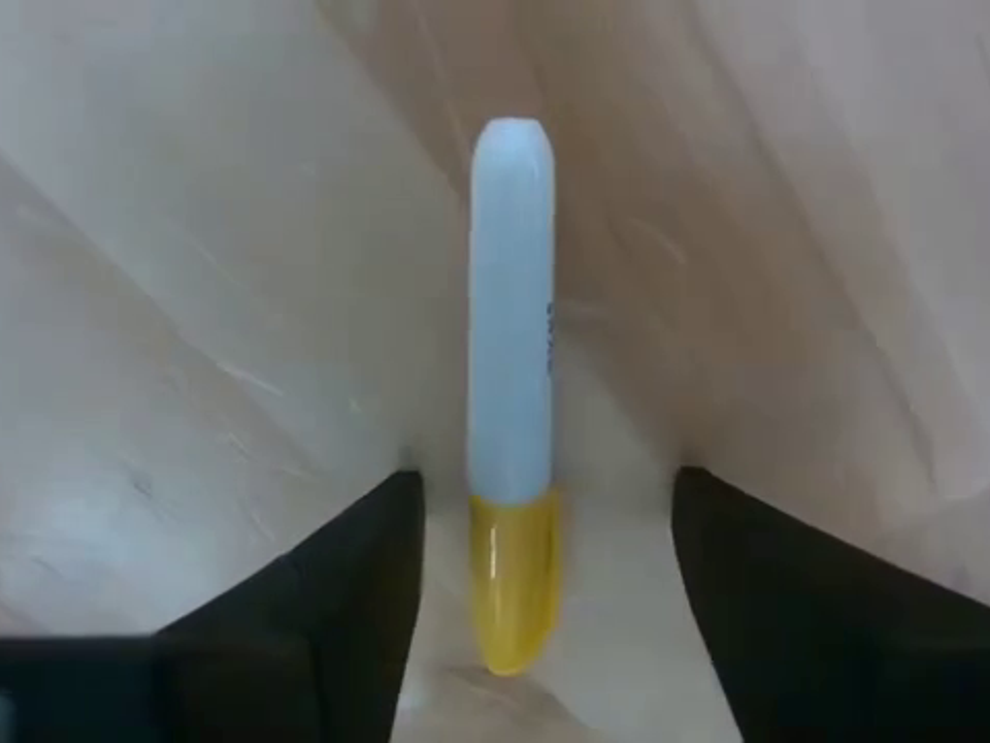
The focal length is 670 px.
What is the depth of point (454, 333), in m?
0.087
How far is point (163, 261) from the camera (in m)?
0.081
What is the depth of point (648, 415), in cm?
9.1
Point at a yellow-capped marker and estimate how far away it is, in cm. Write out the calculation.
Location: (510, 337)
Opposite edges: (469, 397), (552, 396)
Span in pixels = sqrt((552 - 469)^2 + (397 - 396)^2) = 83 px
Real span: about 1.1 cm
Depth = focal length * real span / span in pixels = 670 * 1.1 / 83 = 8.9 cm
